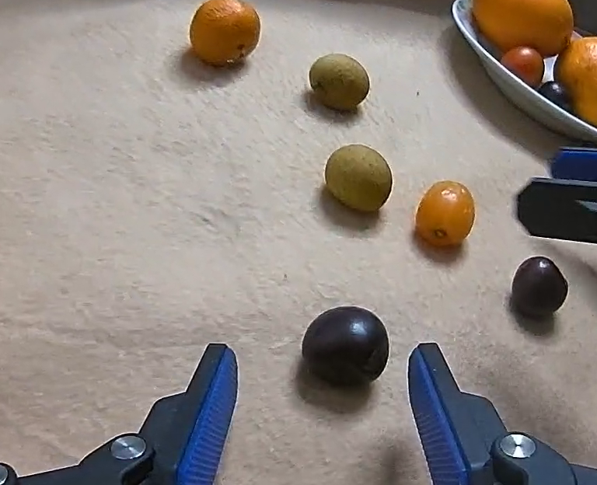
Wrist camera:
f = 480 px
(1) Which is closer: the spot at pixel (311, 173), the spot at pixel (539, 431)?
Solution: spot at pixel (539, 431)
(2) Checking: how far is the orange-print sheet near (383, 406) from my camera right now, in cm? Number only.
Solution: no orange-print sheet in view
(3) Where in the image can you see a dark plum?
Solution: (345, 344)
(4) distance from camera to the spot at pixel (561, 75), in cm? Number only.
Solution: 27
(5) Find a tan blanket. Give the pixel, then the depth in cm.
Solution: (22, 261), 14 cm
